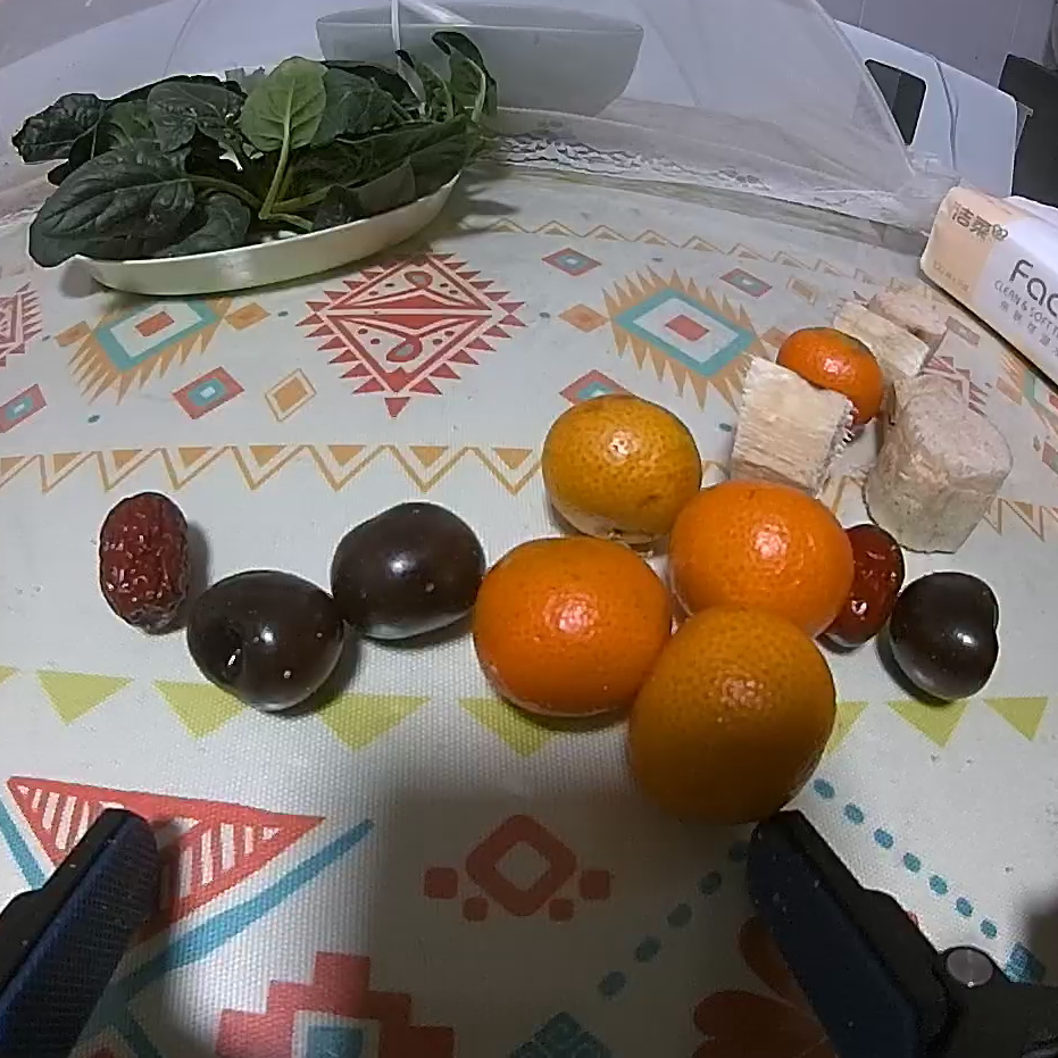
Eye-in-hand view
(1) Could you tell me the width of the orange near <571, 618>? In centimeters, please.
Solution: 3.2 cm
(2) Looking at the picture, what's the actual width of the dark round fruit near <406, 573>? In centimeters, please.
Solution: 2.8 cm
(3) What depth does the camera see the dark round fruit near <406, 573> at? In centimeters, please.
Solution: 12.3 cm
